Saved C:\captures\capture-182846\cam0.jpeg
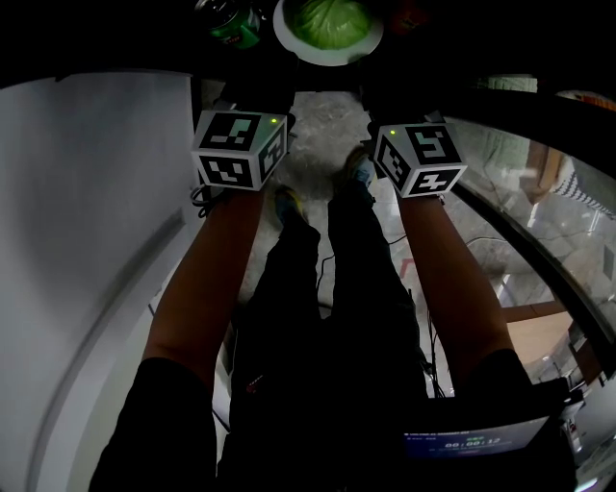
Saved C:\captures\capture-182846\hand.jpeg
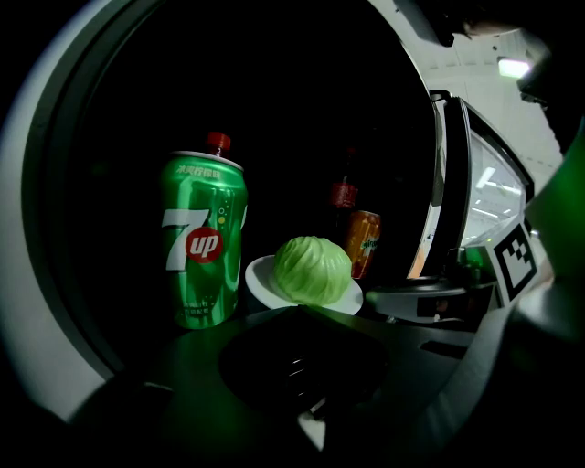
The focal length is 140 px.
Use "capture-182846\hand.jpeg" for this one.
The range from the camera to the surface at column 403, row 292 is 0.113 meters.
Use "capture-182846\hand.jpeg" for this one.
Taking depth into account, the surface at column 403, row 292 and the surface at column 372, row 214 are 0.126 meters apart.
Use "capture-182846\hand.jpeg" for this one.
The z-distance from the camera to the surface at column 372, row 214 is 0.199 meters.
